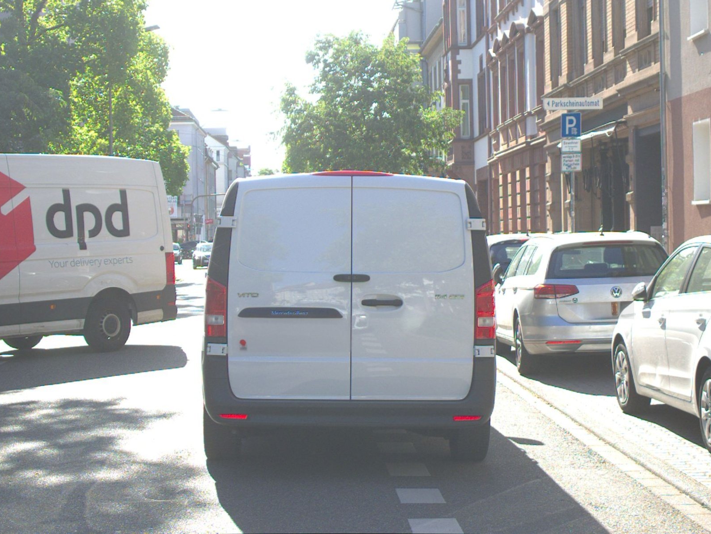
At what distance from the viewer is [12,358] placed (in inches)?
766

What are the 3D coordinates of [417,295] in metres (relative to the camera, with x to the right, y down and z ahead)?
(0.37, 0.17, 9.19)

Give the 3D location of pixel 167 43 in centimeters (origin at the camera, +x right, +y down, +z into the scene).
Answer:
(-639, -750, 5157)

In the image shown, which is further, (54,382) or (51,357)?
(51,357)

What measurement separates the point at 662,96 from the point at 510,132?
871 inches

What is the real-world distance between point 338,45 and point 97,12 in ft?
25.4

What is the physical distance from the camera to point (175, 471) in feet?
32.0

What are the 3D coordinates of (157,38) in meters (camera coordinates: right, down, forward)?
(-6.75, -7.70, 51.73)

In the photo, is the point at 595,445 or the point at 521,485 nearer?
the point at 521,485

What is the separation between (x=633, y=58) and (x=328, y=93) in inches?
750

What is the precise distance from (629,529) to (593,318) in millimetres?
7402

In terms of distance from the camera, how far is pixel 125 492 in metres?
9.00

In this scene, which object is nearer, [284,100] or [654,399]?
[654,399]

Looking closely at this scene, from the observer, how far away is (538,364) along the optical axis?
1597 cm

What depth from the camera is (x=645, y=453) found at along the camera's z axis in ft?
35.0

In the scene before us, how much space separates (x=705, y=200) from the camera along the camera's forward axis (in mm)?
26440

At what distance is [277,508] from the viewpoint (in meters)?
8.47

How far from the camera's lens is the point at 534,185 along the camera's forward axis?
46.5 metres

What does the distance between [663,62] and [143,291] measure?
44.1ft

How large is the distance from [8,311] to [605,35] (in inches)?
818

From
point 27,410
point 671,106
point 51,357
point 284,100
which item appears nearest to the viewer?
point 27,410

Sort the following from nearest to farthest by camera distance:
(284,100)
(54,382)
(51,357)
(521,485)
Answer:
(521,485) < (54,382) < (51,357) < (284,100)

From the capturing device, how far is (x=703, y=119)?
2641 cm
